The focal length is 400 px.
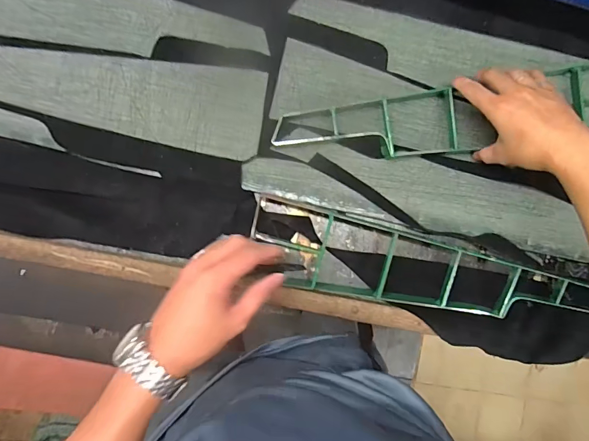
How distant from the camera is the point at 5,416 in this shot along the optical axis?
154.6 cm

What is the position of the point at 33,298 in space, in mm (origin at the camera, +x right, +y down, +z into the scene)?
(-875, 263, 1424)

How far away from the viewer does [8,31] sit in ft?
1.707

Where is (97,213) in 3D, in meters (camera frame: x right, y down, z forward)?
(-0.250, -0.010, 0.533)

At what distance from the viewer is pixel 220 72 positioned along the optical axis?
52.4 centimetres

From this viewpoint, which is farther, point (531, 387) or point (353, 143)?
point (531, 387)

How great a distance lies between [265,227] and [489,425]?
1.639 m

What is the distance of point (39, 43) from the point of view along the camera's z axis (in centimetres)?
51.2

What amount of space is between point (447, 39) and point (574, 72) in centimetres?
17.5

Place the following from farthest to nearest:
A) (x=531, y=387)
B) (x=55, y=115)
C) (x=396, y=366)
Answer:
(x=531, y=387), (x=396, y=366), (x=55, y=115)

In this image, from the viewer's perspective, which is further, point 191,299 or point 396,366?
point 396,366

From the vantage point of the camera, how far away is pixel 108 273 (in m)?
0.511

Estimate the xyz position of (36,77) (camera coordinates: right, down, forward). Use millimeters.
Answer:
(-310, -173, 509)

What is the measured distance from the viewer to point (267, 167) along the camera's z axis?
1.692ft

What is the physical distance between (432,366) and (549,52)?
1.439 m

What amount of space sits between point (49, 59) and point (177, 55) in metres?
0.149

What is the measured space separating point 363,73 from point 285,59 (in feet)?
0.344

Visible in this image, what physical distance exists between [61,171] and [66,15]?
190 millimetres

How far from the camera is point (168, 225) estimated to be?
20.64 inches

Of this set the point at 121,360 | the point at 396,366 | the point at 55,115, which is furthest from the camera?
the point at 396,366

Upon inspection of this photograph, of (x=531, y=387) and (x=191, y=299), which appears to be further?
(x=531, y=387)

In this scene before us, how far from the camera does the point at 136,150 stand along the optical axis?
1.682ft

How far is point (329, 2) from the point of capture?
51.8 cm
